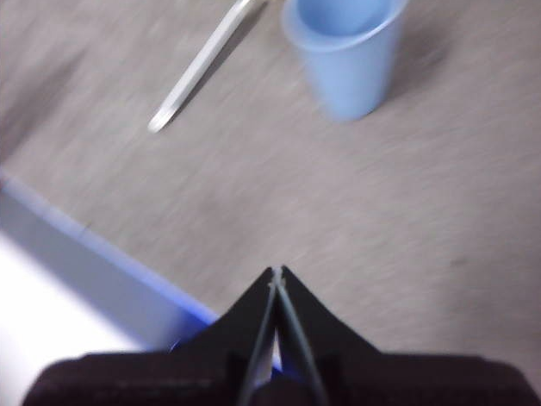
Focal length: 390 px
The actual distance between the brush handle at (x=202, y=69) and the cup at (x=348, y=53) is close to 8.7 in.
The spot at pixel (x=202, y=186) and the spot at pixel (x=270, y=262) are 4.2 in apart.
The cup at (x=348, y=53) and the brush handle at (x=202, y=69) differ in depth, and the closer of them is the cup.
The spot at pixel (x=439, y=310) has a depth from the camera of 11.3 in.
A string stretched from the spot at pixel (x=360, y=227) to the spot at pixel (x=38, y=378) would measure 11.9 in.
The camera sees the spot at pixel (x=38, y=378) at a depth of 1.7 in.
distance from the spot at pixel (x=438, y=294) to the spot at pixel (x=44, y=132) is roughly 18.1 in
